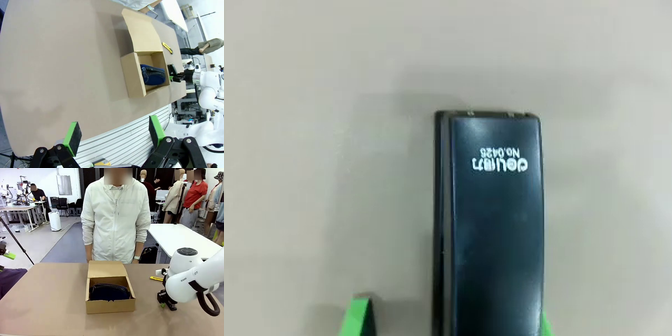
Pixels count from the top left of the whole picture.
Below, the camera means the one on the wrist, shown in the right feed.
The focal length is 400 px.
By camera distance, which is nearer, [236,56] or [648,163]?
[236,56]

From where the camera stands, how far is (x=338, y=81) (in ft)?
0.466

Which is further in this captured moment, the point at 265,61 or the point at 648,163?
the point at 648,163

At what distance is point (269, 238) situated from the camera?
14.6cm

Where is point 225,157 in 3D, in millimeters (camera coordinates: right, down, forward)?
(-86, -5, 141)

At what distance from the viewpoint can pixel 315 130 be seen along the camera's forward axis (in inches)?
5.64

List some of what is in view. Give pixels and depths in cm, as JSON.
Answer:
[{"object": "stapler", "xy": [490, 261], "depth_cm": 11.2}]

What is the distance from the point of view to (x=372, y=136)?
146 mm

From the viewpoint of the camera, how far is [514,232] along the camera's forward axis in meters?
0.113

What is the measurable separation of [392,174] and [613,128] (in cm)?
9.1

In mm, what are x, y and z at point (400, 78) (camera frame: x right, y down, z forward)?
(-17, -33, 144)

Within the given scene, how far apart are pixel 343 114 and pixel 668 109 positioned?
13.6cm

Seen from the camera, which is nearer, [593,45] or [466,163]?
[466,163]

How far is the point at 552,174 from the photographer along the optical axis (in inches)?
6.10

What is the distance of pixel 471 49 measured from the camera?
0.146m

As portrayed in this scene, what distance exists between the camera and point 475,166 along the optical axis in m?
0.113

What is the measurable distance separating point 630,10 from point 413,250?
134 mm

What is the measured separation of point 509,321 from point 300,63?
115 millimetres
